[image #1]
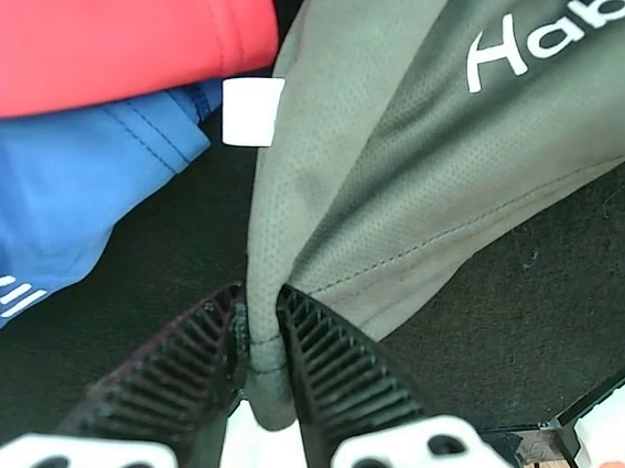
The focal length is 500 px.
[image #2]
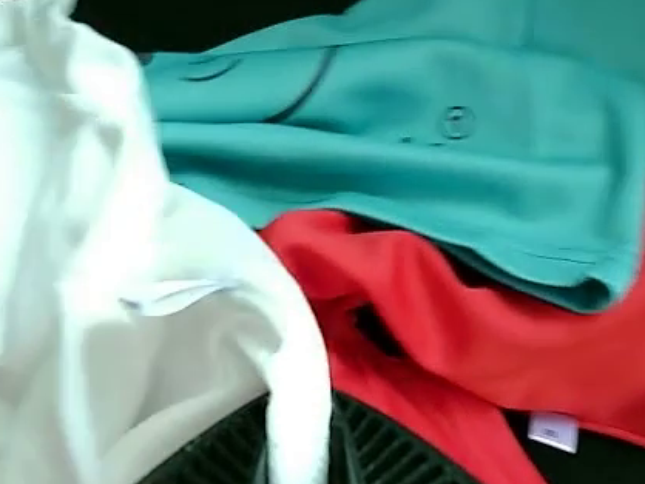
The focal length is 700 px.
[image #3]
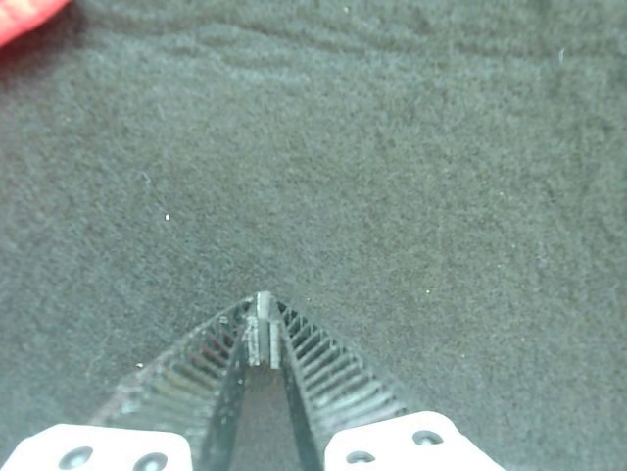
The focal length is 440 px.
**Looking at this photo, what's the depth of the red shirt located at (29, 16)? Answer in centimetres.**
It's about 15cm away.

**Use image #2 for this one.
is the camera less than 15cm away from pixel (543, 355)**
no

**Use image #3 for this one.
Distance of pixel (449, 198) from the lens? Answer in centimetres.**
Its depth is about 16cm.

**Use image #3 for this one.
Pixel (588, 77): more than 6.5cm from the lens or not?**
yes

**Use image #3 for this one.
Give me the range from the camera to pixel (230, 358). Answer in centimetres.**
I'd say 10cm.

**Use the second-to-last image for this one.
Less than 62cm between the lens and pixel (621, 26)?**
yes

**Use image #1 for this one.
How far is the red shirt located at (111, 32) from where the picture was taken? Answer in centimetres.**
It's 14cm away.

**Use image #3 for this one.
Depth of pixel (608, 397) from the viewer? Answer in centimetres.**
I'd estimate 17cm.

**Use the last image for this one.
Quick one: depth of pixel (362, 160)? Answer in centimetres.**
The depth is 16cm.

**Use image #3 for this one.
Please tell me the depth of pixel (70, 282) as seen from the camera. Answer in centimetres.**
16cm.

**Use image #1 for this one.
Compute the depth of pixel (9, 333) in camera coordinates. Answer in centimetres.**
Maybe 23cm.

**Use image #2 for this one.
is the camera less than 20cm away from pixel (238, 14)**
no

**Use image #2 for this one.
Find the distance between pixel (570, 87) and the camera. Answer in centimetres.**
About 27cm from the camera.

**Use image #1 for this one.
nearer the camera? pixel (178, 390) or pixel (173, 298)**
Should be pixel (178, 390).

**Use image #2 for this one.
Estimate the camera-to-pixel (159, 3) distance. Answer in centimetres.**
I'd say 37cm.

